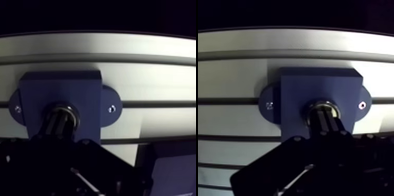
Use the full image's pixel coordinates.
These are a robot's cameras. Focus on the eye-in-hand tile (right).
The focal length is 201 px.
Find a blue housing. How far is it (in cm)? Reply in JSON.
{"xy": [298, 86], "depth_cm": 17.4}
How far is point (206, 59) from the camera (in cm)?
18.8
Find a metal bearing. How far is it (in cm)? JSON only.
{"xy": [314, 106], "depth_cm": 17.7}
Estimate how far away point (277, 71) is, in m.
0.19
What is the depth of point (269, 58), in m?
0.19
